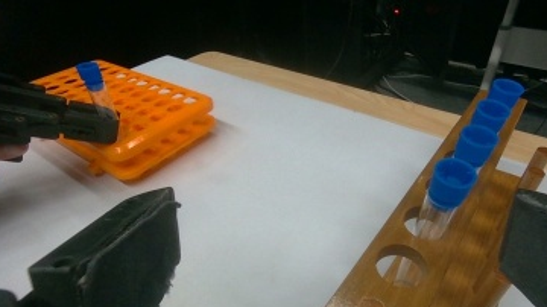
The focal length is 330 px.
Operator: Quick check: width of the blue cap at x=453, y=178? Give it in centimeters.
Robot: 1.4 cm
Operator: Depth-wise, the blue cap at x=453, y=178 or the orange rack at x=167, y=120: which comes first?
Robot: The blue cap
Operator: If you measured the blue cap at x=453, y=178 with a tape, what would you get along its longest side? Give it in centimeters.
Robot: 2.0 cm
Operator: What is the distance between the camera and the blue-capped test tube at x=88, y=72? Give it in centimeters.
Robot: 26.0 cm
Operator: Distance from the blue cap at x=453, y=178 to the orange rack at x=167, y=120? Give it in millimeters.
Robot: 283 mm
